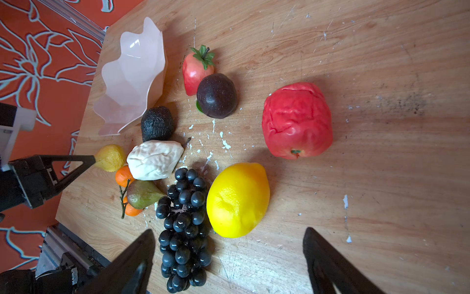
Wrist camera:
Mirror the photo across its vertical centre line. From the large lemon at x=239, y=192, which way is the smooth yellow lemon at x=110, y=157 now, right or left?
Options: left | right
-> right
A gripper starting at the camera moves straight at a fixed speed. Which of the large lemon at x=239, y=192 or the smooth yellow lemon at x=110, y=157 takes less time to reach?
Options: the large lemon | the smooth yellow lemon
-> the large lemon
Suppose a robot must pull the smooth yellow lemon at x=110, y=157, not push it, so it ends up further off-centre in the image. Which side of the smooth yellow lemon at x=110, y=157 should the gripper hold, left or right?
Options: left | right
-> left
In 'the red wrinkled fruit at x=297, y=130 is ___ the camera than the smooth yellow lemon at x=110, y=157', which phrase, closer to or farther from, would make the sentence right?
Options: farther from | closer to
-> closer to
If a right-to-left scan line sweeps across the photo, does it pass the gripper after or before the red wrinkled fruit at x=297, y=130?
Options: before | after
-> after
